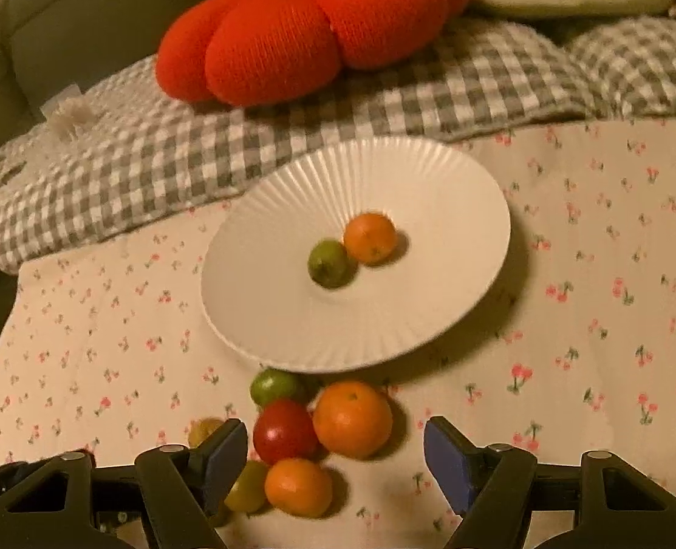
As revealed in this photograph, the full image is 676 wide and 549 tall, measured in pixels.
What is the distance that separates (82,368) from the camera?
1.143 ft

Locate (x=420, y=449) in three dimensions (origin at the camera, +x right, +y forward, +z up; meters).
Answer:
(0.044, 0.223, -0.092)

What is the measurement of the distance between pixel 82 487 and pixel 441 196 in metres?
0.29

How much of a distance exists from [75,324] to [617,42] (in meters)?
0.64

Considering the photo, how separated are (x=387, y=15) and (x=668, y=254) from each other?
0.959 feet

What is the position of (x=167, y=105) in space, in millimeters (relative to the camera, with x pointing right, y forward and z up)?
(-208, 505, 213)

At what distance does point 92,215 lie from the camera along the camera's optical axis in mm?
457

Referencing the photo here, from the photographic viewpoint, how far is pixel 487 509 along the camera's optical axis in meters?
0.07

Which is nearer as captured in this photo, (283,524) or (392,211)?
(283,524)

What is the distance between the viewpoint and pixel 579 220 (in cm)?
29.2

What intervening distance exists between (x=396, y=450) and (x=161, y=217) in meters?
0.34

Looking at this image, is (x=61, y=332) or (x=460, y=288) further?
(x=61, y=332)

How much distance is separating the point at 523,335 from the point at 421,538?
0.13 meters

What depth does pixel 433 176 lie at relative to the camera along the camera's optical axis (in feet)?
1.05

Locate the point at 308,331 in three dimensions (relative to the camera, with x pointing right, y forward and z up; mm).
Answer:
(-18, 274, -35)

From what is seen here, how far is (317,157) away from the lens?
1.201ft

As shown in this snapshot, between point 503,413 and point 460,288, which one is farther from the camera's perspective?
point 460,288

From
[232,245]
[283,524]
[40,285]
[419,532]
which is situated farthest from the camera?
[40,285]

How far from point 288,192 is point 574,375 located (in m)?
0.25

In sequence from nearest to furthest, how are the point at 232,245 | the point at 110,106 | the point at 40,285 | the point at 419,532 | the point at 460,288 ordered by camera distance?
the point at 419,532 → the point at 460,288 → the point at 232,245 → the point at 40,285 → the point at 110,106

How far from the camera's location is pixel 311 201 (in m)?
0.36

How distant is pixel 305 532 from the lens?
8.24 inches

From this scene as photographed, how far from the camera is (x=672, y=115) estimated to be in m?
0.31
